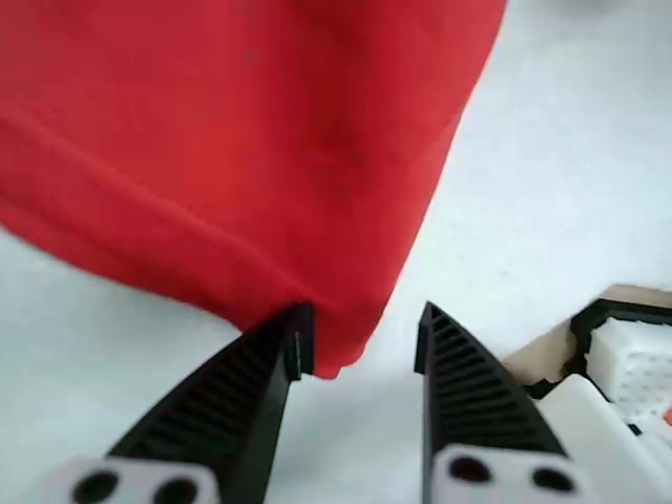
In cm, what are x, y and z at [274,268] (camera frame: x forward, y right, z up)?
(13.8, -1.5, -0.6)

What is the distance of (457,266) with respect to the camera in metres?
0.159

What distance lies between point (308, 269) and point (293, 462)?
0.354 ft

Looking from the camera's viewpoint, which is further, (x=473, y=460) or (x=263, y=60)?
(x=263, y=60)

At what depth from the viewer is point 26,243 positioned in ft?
0.396

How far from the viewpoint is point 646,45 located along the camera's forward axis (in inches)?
5.06

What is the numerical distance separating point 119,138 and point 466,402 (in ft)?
0.311

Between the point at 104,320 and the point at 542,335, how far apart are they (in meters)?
0.161

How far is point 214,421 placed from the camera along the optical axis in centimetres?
8.8

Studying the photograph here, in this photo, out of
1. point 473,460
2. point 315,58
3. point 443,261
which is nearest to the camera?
point 473,460

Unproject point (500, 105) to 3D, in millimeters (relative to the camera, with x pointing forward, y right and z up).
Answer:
(129, 47, 38)

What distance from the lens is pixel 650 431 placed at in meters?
0.182

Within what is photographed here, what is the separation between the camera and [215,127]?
0.115 m

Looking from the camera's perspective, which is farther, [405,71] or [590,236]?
[590,236]

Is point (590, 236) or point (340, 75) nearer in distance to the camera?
point (340, 75)

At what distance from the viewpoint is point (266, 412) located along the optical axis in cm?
9.7

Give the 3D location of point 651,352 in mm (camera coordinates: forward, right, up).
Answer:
(185, 127, -41)

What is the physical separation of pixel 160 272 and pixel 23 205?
0.036 meters

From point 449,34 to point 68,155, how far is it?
0.302 ft

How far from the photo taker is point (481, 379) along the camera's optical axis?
9.8 cm

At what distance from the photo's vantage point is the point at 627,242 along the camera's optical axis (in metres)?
0.172

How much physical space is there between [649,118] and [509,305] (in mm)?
75

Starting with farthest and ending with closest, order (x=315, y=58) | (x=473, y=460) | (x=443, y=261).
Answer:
(x=443, y=261) → (x=315, y=58) → (x=473, y=460)
